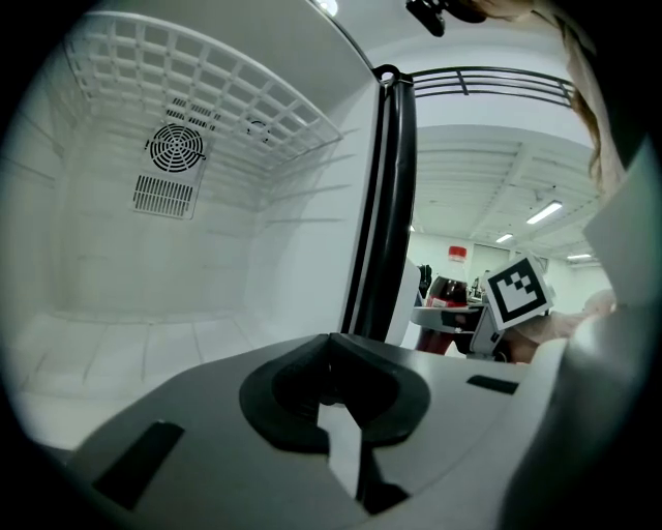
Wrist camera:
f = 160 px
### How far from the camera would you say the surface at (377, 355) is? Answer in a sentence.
That's 0.073 meters.

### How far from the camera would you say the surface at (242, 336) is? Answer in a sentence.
That's 0.194 meters.

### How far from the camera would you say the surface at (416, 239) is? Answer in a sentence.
That's 5.080 meters.

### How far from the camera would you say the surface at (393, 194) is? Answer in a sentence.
That's 0.151 meters.

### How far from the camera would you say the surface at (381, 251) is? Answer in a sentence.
That's 0.156 meters.

